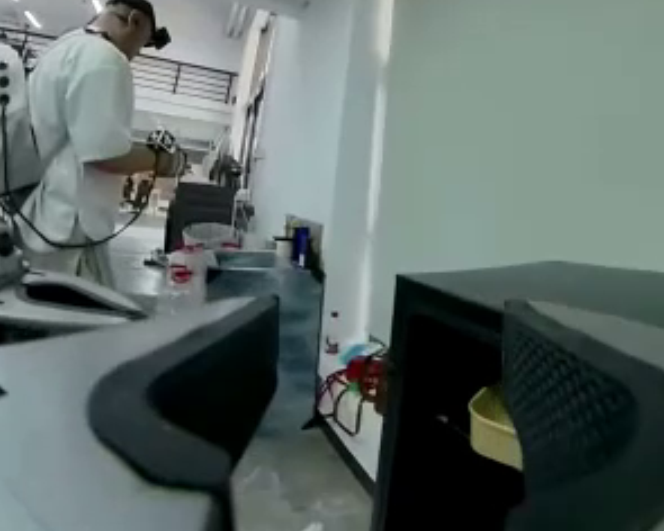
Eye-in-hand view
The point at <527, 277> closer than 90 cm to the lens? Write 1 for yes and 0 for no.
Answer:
1
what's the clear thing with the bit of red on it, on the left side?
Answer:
it looks like a clear plastic bottle with a red label.
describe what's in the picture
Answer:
a gripper's dark jaws are in front of an open black box or cabinet, with a person in a white shirt standing in a bright room in the background.
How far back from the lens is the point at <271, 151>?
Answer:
284.0 cm
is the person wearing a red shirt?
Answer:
no, their shirt is white.
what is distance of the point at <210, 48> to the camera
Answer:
563.3 cm
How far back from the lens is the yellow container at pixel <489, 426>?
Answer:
33.0 cm
